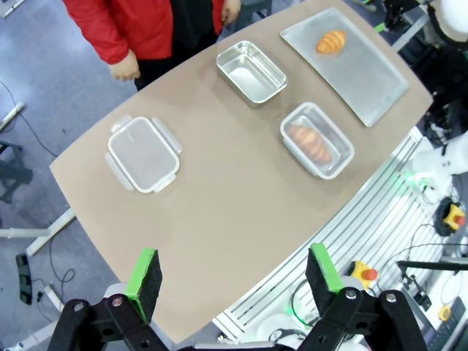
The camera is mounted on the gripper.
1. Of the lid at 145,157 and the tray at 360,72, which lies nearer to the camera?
That would be the lid.
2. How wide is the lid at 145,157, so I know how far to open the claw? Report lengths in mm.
Around 135 millimeters across.
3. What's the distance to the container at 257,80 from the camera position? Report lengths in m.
Roughly 0.718 meters.
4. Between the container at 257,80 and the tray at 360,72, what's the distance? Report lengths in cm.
36.2 centimeters or so.
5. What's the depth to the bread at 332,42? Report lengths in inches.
About 28.8 inches.
